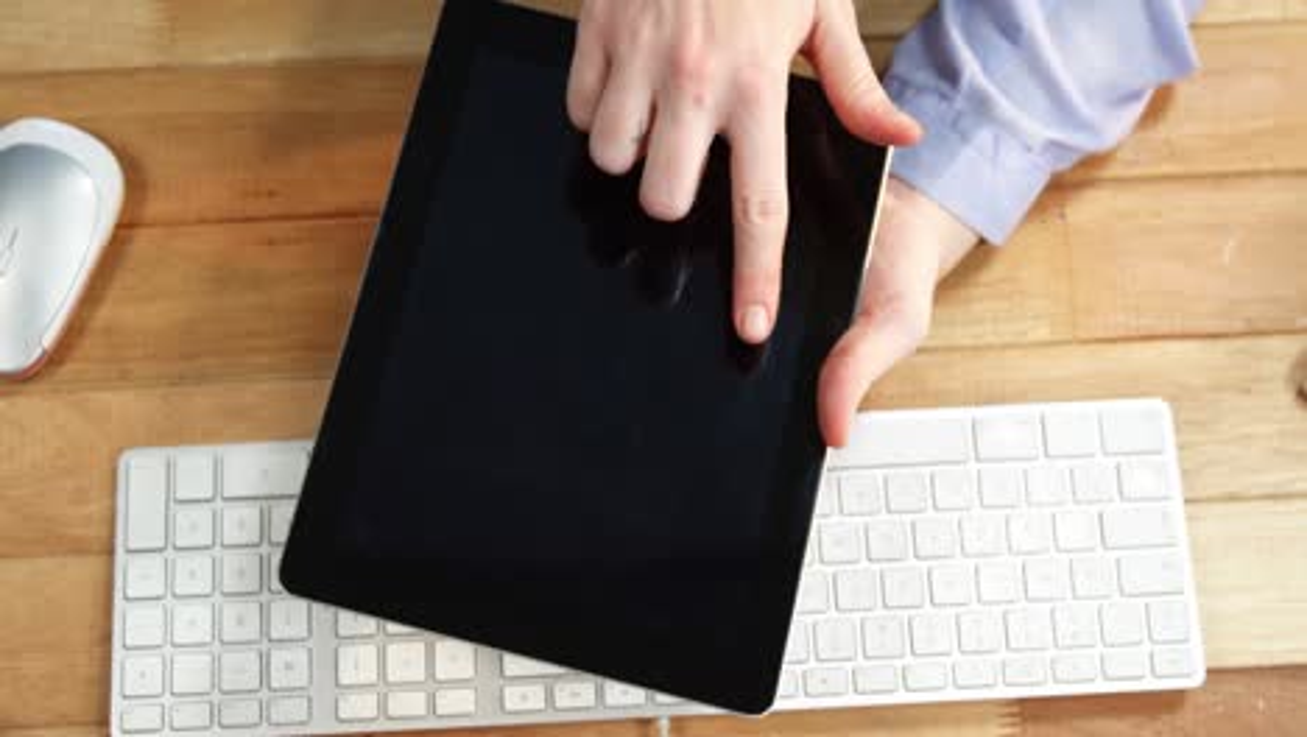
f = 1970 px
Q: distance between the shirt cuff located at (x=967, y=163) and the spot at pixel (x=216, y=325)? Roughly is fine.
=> 12 in
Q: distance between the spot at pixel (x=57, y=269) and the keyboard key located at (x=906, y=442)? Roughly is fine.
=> 14 in
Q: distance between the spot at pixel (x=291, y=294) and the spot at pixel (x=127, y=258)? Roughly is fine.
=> 3 in
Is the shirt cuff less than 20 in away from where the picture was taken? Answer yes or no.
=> no
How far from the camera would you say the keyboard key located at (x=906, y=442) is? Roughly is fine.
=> 31 in
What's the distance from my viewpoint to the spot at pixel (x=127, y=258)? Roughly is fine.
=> 32 in
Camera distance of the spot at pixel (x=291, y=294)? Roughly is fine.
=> 31 in
